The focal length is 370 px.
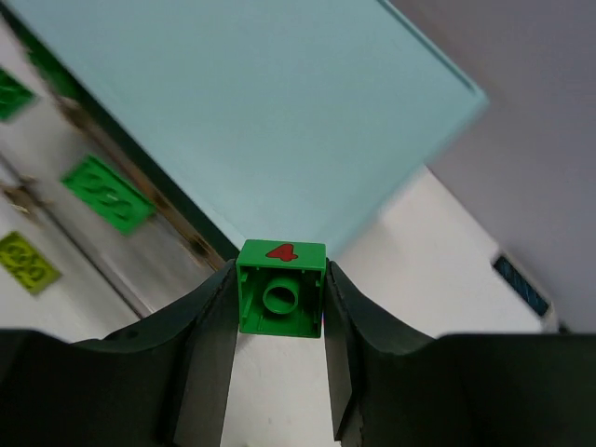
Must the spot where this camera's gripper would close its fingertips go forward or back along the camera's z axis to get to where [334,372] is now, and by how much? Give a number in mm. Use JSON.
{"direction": "back", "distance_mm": 50}

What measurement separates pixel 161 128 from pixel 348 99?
13.2 centimetres

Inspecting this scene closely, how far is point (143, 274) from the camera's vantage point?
1.374ft

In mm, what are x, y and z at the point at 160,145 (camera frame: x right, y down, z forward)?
(-85, -51, 225)

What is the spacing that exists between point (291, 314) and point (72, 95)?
0.266m

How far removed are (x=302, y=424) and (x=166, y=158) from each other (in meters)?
0.334

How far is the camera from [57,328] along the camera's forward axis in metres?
0.383

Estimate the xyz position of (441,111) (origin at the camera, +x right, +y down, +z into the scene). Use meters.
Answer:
(0.111, -0.091, 0.281)

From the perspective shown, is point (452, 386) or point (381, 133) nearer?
point (452, 386)

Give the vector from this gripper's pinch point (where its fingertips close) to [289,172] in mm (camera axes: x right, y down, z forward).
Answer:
(0, -53, 89)

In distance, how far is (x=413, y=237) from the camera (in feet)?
1.686

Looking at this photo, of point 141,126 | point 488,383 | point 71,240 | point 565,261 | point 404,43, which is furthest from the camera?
point 565,261

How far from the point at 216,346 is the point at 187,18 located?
248 millimetres

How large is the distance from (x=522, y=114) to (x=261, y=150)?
12.97 inches

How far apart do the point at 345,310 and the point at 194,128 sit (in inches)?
7.14

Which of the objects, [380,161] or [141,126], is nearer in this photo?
[141,126]

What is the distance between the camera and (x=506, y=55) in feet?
1.240

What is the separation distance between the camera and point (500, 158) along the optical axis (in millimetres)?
457

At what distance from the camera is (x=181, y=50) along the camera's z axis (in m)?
0.248

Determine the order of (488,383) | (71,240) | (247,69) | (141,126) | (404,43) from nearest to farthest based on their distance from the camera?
(488,383) → (141,126) → (247,69) → (404,43) → (71,240)

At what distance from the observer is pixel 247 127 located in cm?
24.2

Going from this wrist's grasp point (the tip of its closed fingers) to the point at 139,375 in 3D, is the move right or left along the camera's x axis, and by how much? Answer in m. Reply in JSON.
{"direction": "left", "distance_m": 0.017}

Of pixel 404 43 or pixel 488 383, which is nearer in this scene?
pixel 488 383

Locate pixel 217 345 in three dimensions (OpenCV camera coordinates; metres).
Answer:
(-0.022, 0.032, 0.099)

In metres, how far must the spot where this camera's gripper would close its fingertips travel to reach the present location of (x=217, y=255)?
0.154

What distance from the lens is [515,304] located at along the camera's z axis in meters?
0.520

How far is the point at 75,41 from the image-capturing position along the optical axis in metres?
0.232
